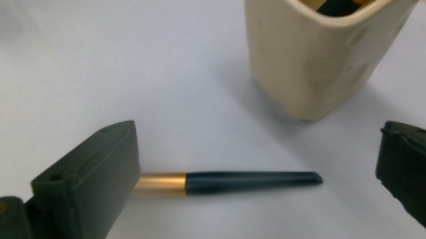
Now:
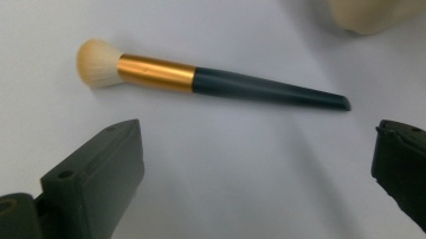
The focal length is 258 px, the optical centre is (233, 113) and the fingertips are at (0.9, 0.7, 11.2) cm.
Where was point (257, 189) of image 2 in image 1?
out of view
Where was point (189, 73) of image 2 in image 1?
[182, 179]
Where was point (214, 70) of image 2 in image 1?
[202, 172]
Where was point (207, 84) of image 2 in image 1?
[198, 185]
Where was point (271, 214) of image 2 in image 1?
out of view
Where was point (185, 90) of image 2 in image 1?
[179, 195]
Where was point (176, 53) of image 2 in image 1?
[169, 164]
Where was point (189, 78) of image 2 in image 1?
[182, 183]
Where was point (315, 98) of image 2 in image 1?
[290, 178]
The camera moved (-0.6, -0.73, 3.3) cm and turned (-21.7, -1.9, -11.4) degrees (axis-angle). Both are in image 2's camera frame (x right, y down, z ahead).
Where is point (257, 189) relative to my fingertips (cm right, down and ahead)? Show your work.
Same point in image 1: out of view, so can't triangulate
Depth ~ 16.0 cm
Right of the camera = (x - centre x) * depth / focal length = (257 - 233) * 16.0 / 258 = 1.5 cm
Down from the camera = (y - centre y) * depth / focal length = (189 - 113) * 16.0 / 258 = 4.7 cm
From the fingertips = (right, down, depth) - fingertips = (1.5, 4.7, 16.0) - (0.9, 0.7, 11.2) = (0.6, 4.0, 4.8) cm
Between the fingers? no
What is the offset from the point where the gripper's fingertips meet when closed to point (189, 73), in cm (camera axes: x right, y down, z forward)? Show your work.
Same point in image 1: (182, 179)
Lens distortion: small
Corrected for the turn = (182, 179) rotated by (21.7, 1.9, 11.4) degrees = (190, 70)
Disparity in y = 70 - 73 = -3 px, too small to triangulate
Depth ~ 15.5 cm
Right of the camera = (x - centre x) * depth / focal length = (189 - 233) * 15.5 / 258 = -2.6 cm
Down from the camera = (y - centre y) * depth / focal length = (73 - 113) * 15.5 / 258 = -2.4 cm
From the fingertips = (right, down, depth) - fingertips = (-2.6, -2.4, 15.5) - (0.9, 0.7, 11.2) = (-3.5, -3.1, 4.3) cm
Between the fingers? no
